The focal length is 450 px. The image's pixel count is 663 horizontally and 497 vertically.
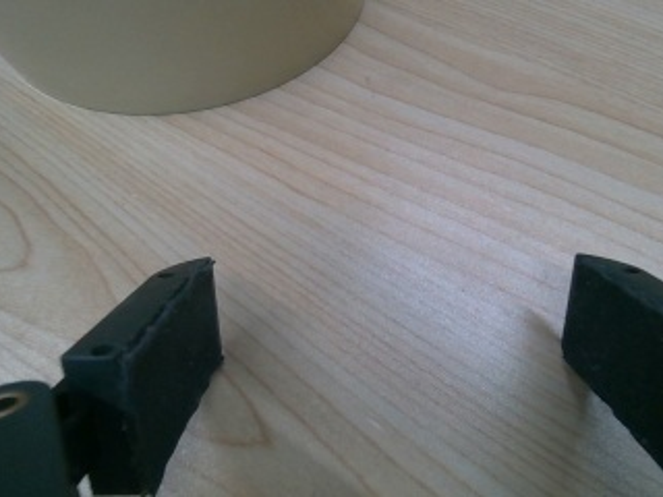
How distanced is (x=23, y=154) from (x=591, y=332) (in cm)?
15.3

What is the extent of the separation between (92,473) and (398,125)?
112 millimetres

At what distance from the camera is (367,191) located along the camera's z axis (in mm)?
123

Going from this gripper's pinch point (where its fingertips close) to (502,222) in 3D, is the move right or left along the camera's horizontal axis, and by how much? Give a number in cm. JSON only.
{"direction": "right", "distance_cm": 3.1}

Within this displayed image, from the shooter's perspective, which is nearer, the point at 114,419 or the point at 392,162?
the point at 114,419

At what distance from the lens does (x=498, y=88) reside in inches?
5.54

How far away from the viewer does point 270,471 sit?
0.09 meters

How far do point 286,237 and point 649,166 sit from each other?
104mm

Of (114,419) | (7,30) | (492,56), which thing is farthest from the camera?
(492,56)

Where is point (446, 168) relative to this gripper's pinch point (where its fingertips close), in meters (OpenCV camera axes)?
(0.018, -0.029, 0.014)

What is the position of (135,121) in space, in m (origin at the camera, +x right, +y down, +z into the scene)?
(-0.059, -0.039, 0.139)

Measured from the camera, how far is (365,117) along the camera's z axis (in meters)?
0.14

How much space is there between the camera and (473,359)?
3.91 inches

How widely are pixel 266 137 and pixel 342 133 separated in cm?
2.3

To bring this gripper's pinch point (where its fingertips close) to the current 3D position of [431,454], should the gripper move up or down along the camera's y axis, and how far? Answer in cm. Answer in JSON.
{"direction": "down", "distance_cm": 3.5}

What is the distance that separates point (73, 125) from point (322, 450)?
0.391 ft

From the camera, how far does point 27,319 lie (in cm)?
10.9

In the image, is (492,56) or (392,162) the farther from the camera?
(492,56)

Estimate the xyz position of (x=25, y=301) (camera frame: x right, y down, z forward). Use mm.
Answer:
(-73, 13, 111)

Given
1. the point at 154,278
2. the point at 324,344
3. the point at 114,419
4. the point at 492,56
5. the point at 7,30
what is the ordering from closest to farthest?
1. the point at 114,419
2. the point at 154,278
3. the point at 324,344
4. the point at 7,30
5. the point at 492,56

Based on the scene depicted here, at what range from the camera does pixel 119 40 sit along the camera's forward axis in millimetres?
119

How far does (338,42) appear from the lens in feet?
0.50

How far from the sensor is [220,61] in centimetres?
12.9

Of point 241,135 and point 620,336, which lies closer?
point 620,336

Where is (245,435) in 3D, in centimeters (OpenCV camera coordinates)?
(-1.8, 3.9, 9.4)

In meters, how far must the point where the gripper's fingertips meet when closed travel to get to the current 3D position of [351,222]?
0.02

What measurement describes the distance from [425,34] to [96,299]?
0.433ft
